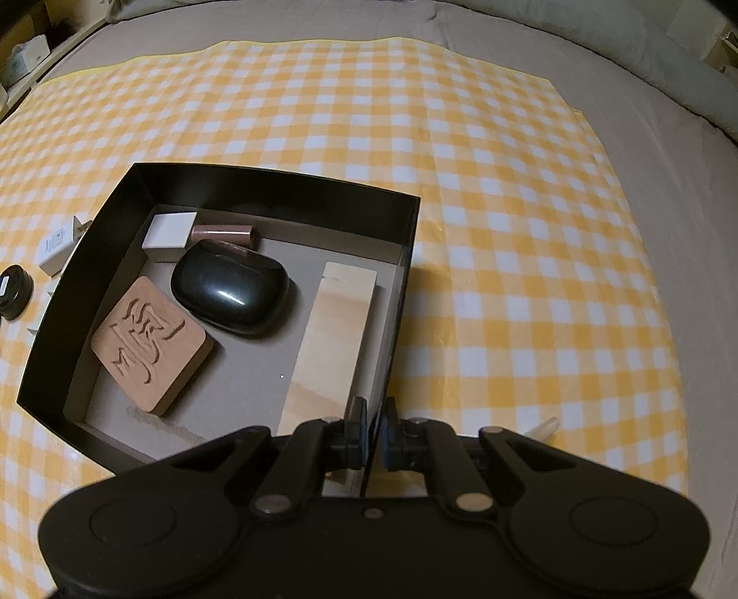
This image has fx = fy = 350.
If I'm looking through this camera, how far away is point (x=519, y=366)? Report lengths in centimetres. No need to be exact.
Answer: 21 centimeters
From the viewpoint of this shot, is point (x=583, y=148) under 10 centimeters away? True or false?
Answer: false
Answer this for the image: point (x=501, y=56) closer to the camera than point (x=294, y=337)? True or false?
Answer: false
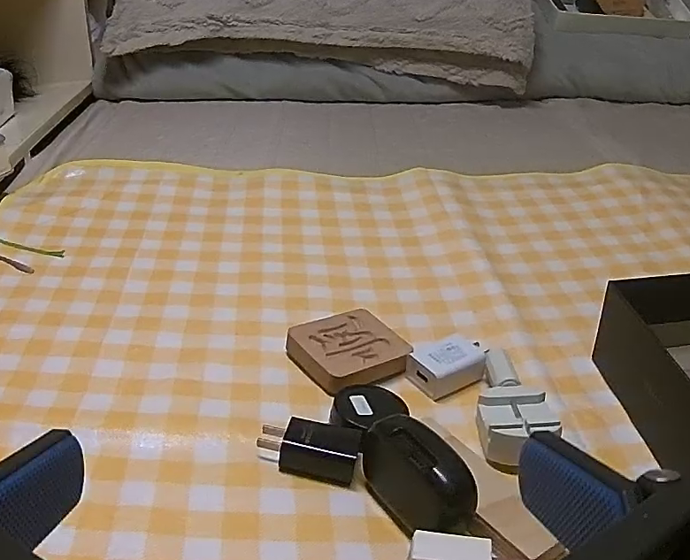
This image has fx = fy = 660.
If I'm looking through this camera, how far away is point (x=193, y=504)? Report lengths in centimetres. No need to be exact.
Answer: 34 centimeters
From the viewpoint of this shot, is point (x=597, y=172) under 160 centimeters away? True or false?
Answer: true
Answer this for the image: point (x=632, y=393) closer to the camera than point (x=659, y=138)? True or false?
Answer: true
